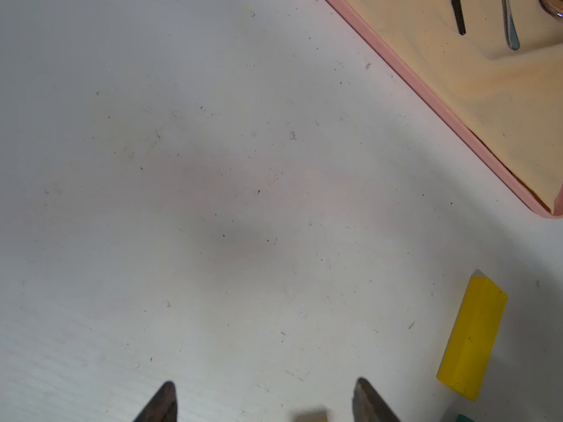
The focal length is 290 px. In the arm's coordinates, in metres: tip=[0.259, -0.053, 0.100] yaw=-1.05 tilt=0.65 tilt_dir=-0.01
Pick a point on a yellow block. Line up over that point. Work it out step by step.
Yellow block: at (470, 344)
Where the gripper would land: (210, 329)
Gap right in the picture ≈ 0.204 m
Gap up in the picture ≈ -0.024 m
Picture right, in the arm's axes = (cos(yaw), sin(yaw)) = (cos(-1.05), sin(-1.05)) = (0.498, -0.867)
Picture up, in the arm's axes = (-sin(yaw), cos(yaw)) = (0.867, 0.498)
Move = gap right · picture right + gap up · picture up = 0.204 · (0.498, -0.867) + (-0.024) · (0.867, 0.498) = (0.081, -0.189) m
New position = tip + move = (0.259, -0.053) + (0.081, -0.189) = (0.340, -0.242) m
Distance to move = √(0.081² + (-0.189)²) = 0.206 m
Already lined up (within 0.02 m)? 0.206 ≥ 0.02, so no
